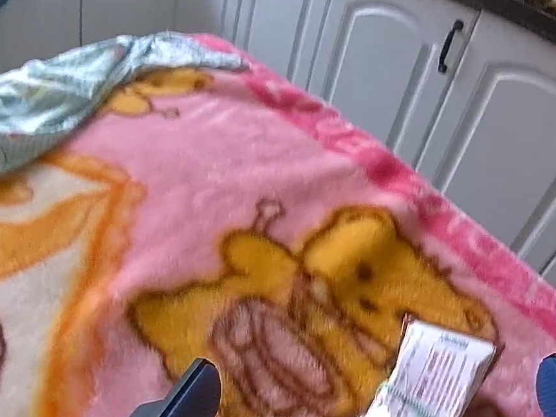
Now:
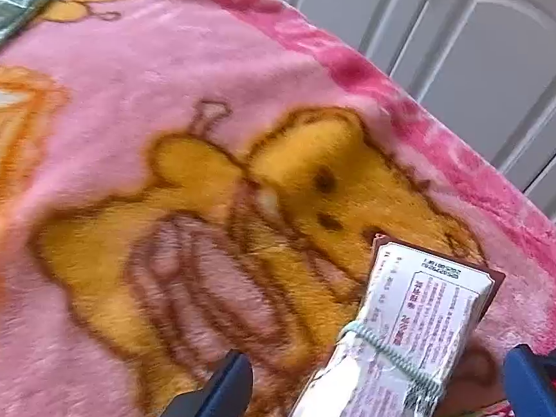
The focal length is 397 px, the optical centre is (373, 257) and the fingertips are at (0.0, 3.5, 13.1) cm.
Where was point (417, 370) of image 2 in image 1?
[434, 416]
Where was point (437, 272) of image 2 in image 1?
[450, 343]
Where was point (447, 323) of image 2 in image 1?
[457, 382]
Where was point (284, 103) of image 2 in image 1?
[328, 203]
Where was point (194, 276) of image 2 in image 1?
[264, 346]
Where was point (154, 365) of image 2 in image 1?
[235, 412]
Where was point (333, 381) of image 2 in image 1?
out of view
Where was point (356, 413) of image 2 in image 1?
out of view
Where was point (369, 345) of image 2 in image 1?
[397, 397]
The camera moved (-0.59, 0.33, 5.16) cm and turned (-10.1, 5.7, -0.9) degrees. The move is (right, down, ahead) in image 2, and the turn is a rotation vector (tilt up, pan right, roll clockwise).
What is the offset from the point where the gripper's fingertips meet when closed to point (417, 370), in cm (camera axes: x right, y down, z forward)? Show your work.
Same point in image 1: (434, 416)
Lens distortion: too large to triangulate
Depth ≈ 13.2 cm
Right of the camera = (x − centre x) × depth ÷ focal length = (417 − 373) × 13.2 ÷ 397 = 1.5 cm
Down from the camera = (y − centre y) × depth ÷ focal length = (370 − 257) × 13.2 ÷ 397 = 3.8 cm
From the fingertips = (right, down, depth) − fingertips = (1.5, 3.8, 13.2) − (0.0, 3.5, 13.1) = (1.5, 0.3, 0.1) cm
Would closing now pinch that exact spot? yes
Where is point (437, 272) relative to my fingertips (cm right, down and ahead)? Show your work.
Same point in image 1: (450, 343)
Lens distortion: too large to triangulate
Depth ≈ 15.7 cm
Right of the camera = (x − centre x) × depth ÷ focal length = (437 − 373) × 15.7 ÷ 397 = 2.5 cm
Down from the camera = (y − centre y) × depth ÷ focal length = (272 − 257) × 15.7 ÷ 397 = 0.6 cm
From the fingertips = (right, down, depth) − fingertips = (2.5, 0.6, 15.7) − (0.0, 3.5, 13.1) = (2.5, -2.9, 2.6) cm
Would closing now pinch that exact spot? no
